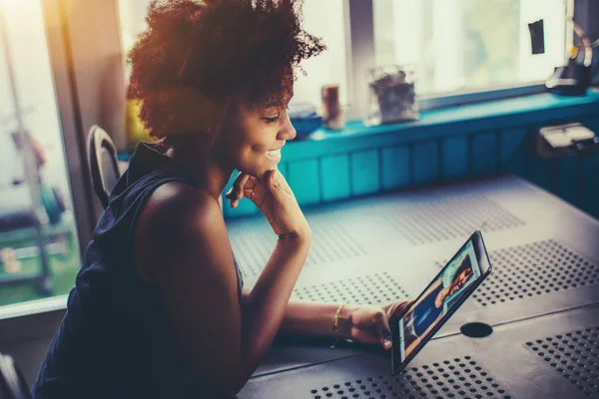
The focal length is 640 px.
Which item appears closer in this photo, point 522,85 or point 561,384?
point 561,384

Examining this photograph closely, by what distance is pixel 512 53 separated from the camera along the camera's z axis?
2537mm

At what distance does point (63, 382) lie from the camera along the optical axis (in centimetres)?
109

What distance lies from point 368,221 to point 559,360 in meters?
0.84

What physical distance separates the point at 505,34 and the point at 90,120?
63.0 inches

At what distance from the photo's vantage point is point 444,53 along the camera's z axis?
247 cm

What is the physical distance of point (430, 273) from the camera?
151 centimetres

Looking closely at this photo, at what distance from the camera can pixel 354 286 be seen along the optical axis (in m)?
1.47

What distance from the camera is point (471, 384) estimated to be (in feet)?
3.50

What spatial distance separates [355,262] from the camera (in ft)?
5.27

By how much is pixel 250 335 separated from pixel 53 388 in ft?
1.16

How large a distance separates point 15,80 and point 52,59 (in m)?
1.72

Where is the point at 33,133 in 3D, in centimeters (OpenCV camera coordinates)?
(-170, -42, 409)

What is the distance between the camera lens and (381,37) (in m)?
2.32

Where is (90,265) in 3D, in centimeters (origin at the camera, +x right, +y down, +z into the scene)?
(-36, 11, 109)

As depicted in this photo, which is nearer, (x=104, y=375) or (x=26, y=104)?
(x=104, y=375)

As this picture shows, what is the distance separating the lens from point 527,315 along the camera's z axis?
1.29 m

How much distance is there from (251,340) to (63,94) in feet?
4.09

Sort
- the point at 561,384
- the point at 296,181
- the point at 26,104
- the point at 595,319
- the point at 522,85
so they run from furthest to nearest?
the point at 26,104, the point at 522,85, the point at 296,181, the point at 595,319, the point at 561,384

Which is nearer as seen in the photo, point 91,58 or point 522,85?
point 91,58

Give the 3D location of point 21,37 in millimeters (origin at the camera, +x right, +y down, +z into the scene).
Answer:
(-1642, -958, 3791)

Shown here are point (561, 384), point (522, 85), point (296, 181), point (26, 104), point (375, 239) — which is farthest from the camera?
point (26, 104)

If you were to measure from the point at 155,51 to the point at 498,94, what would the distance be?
1.72 meters
